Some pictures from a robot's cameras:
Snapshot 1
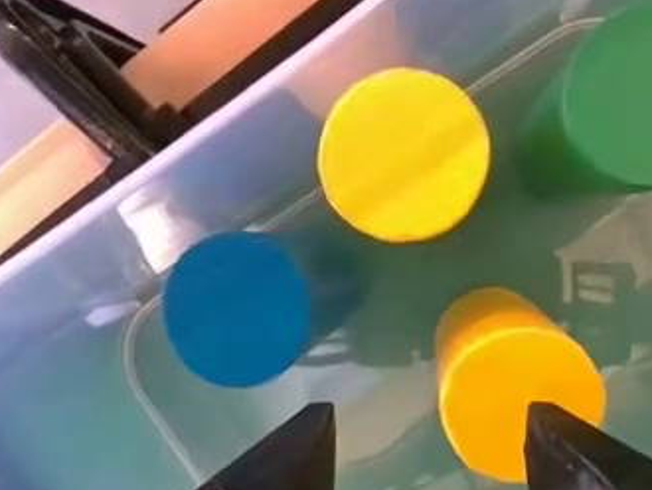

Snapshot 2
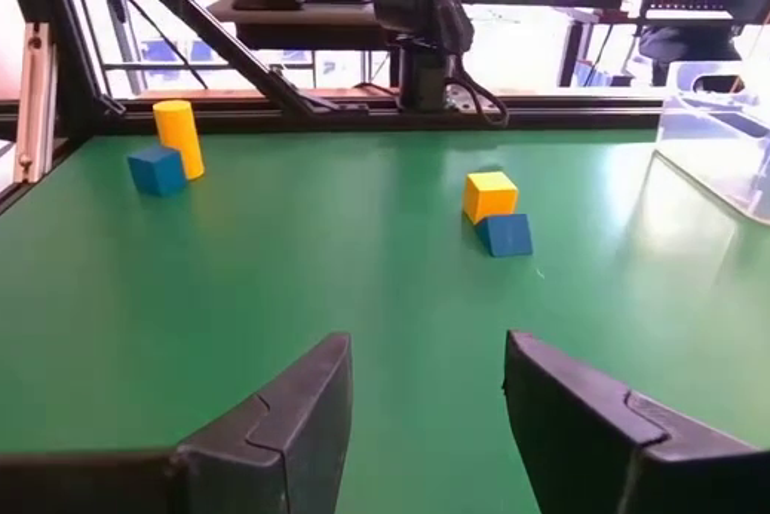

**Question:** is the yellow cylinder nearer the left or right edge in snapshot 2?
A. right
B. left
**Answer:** B

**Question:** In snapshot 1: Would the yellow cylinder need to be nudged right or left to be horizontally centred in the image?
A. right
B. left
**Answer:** B

